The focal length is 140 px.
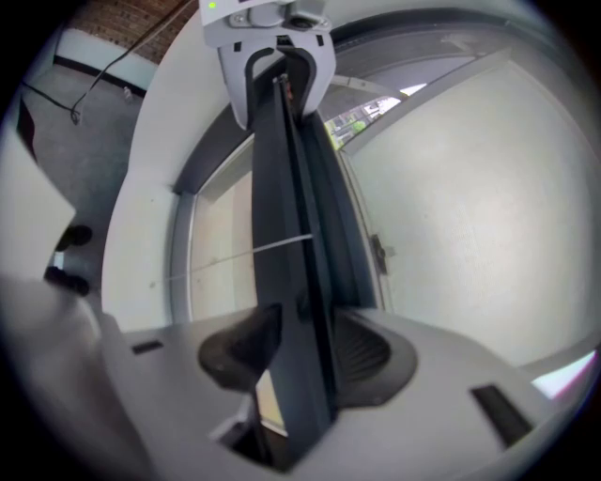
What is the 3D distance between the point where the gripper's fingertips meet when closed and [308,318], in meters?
0.024

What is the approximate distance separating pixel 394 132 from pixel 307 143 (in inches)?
16.42

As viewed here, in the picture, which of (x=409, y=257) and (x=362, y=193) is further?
(x=362, y=193)

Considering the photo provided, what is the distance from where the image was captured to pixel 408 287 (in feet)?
1.022

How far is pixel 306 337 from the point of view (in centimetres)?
11.4

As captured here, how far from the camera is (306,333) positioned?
0.375 ft

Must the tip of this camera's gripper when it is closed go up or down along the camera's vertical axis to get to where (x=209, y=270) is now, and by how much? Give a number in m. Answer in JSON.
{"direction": "down", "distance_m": 0.117}

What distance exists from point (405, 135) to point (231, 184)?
0.719 metres

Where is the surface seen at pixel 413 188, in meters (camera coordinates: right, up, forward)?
(0.300, 0.131, 0.318)

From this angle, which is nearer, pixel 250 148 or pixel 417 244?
pixel 417 244

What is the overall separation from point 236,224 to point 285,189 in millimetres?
742

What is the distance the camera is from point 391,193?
14.47 inches

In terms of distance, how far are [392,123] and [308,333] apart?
1.943 ft

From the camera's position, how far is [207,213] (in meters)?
0.673

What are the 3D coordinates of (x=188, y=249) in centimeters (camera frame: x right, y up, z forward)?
(-52.2, -5.9, 53.4)

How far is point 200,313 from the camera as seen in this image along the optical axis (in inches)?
19.63

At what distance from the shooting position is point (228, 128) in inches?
13.98

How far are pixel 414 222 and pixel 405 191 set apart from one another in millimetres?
92

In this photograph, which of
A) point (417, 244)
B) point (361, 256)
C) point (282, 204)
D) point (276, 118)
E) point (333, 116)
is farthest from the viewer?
point (333, 116)

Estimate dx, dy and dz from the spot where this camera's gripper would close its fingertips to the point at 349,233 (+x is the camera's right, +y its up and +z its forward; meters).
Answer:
(0.047, 0.056, 0.013)

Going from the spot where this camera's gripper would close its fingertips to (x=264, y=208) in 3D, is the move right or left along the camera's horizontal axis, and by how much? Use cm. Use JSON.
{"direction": "left", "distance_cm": 3.9}

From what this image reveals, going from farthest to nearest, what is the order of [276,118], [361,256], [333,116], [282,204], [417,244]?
[333,116], [417,244], [276,118], [282,204], [361,256]

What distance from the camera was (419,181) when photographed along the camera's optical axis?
30.5 cm

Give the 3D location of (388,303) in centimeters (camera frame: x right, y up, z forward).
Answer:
(22.5, -18.0, 32.3)

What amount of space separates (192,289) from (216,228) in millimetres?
348

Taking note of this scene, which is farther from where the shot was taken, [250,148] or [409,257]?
[250,148]

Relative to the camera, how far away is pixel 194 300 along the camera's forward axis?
1.648ft
